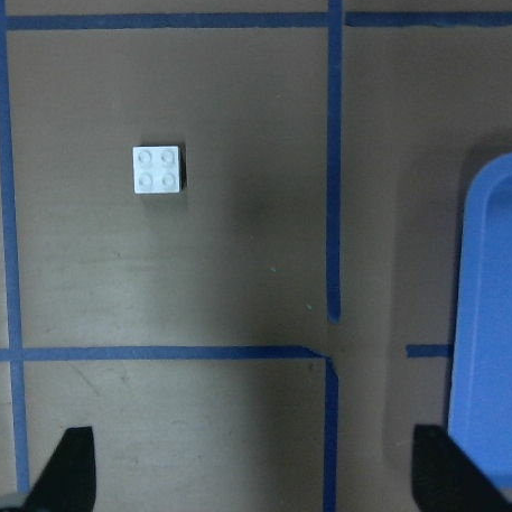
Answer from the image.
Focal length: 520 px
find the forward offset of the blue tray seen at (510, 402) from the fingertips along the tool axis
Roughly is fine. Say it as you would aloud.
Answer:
Twenty-three centimetres
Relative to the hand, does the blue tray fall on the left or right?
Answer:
Right
